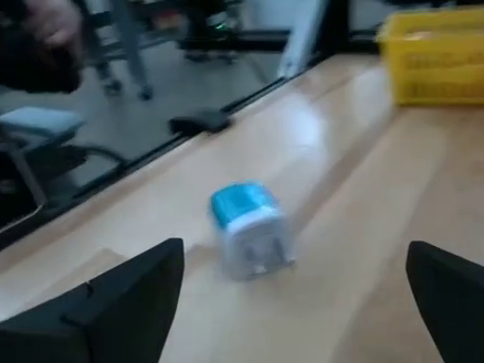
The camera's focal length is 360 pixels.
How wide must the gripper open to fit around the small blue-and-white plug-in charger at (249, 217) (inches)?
The small blue-and-white plug-in charger at (249, 217) is approximately 1.1 inches in width.
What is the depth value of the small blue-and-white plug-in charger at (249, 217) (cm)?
The camera sees the small blue-and-white plug-in charger at (249, 217) at a depth of 14.8 centimetres.
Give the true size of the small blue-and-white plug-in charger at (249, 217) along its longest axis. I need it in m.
In the real world, the longest dimension of the small blue-and-white plug-in charger at (249, 217) is about 0.043 metres.
